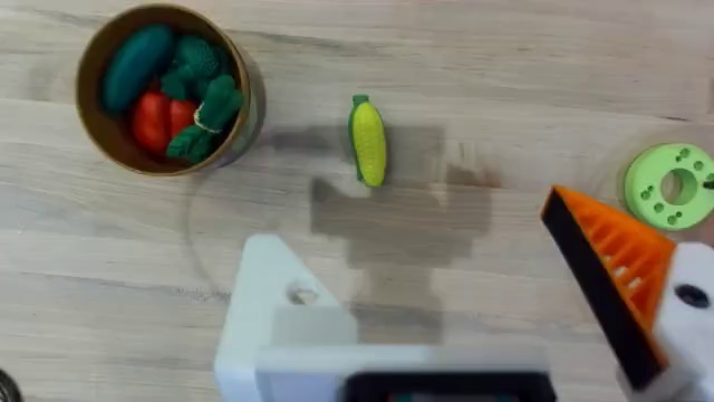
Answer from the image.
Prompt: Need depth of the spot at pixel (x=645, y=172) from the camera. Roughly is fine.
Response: 17 inches

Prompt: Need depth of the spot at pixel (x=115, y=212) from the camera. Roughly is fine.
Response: 17 inches

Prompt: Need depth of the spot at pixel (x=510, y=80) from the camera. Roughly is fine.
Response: 18 inches

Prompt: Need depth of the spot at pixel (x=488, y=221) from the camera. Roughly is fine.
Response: 17 inches

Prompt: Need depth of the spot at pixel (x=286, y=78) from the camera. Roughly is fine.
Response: 18 inches

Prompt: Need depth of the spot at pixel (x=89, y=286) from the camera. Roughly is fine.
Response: 17 inches

